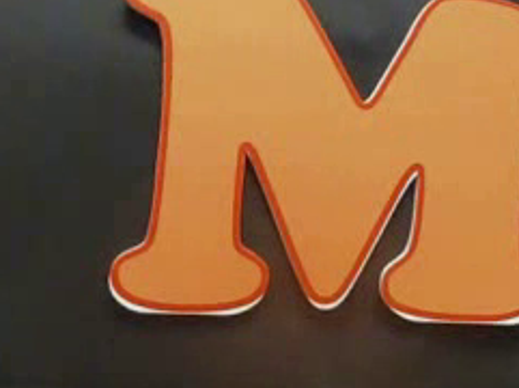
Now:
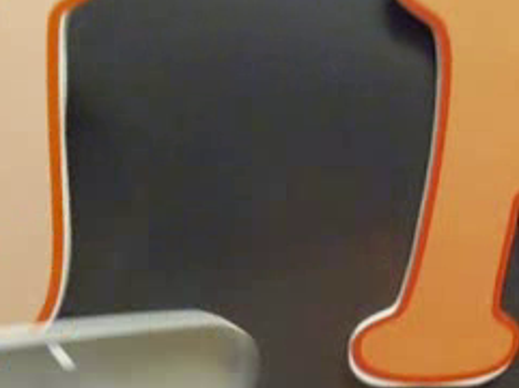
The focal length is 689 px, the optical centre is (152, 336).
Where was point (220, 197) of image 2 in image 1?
[0, 160]
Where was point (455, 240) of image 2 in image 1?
[188, 185]
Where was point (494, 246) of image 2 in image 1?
[226, 190]
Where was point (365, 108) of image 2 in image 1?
[108, 89]
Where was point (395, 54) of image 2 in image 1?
[132, 47]
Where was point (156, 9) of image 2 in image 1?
out of view
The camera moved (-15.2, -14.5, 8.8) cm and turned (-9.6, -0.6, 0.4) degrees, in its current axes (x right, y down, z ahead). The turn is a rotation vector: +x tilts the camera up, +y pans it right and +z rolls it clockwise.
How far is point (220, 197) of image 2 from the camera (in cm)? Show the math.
In image 1: (0, 160)
Lens distortion: too large to triangulate
Depth ~ 38.9 cm
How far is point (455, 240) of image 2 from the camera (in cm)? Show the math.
In image 1: (188, 185)
Lens distortion: too large to triangulate
Depth ~ 39.1 cm
